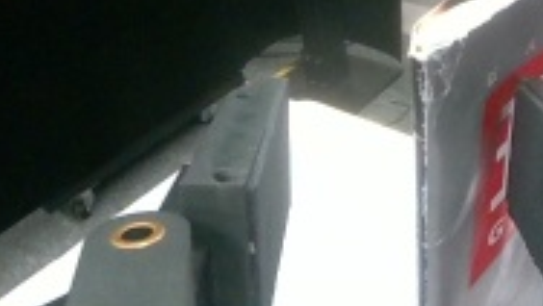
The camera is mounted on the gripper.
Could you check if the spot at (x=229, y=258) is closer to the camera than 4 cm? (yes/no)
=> no
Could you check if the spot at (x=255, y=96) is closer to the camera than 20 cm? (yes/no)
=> yes
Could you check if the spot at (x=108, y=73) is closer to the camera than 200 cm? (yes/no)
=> yes
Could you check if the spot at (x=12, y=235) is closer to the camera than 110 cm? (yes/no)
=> no
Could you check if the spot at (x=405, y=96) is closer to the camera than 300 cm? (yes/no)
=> yes
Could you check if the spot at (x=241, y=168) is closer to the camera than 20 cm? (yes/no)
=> yes
